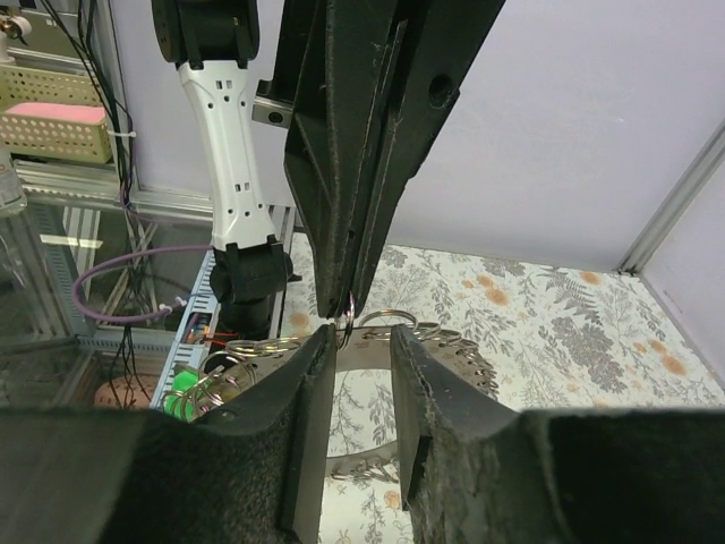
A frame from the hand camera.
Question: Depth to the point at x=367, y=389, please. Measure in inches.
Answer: It's roughly 22.4 in from the lens.

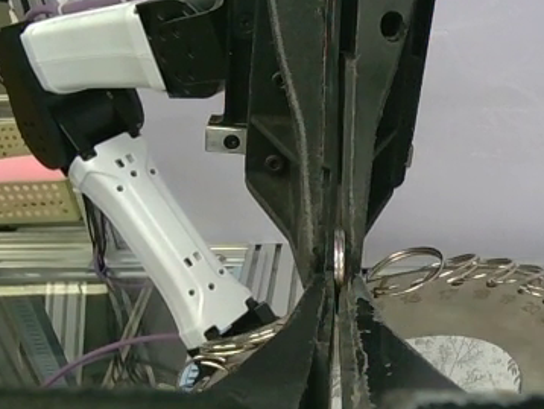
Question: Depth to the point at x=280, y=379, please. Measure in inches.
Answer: It's roughly 3.3 in from the lens.

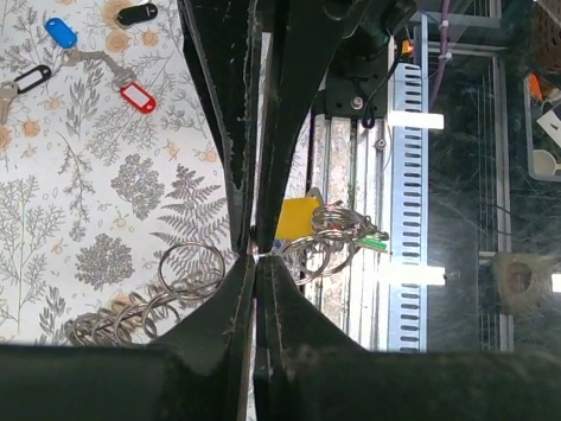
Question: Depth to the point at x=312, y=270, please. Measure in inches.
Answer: It's roughly 19.0 in from the lens.

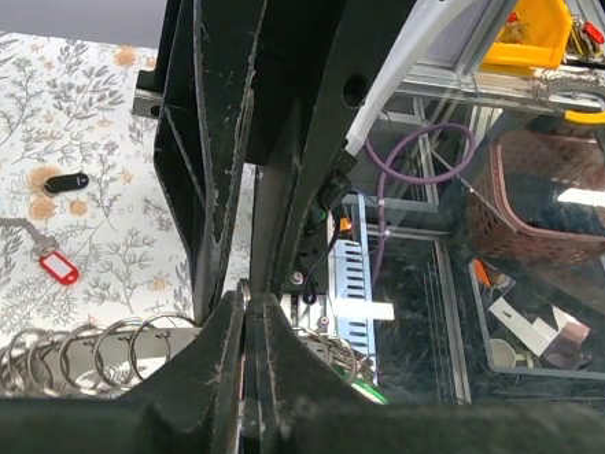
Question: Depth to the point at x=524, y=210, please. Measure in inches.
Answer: It's roughly 27.7 in from the lens.

